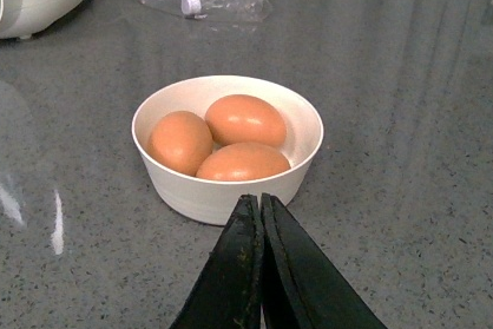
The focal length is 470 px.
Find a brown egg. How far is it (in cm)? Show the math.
Location: (238, 162)
Endpoints: (203, 162), (288, 162)
Apparent span = 288 - 203 = 85 px
Real span ≈ 5.0 cm
Distance from the camera = focal length × real span / apparent span = 470 × 5.0 / 85 = 27.6 cm
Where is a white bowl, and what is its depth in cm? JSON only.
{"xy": [204, 201], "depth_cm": 25.9}
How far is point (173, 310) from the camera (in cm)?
23.3
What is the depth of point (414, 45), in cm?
51.2
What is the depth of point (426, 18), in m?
0.580
